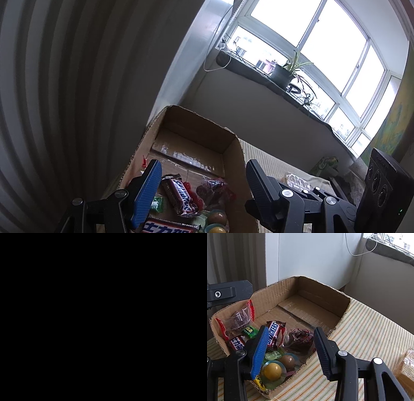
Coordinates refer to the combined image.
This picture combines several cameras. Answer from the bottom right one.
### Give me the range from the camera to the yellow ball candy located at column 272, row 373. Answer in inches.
6.4

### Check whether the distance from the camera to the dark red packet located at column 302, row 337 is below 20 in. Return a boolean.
true

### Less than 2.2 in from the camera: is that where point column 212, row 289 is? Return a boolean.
false

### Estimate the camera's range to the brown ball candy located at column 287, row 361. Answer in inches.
7.2

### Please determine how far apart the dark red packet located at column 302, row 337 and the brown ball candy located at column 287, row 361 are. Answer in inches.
1.9

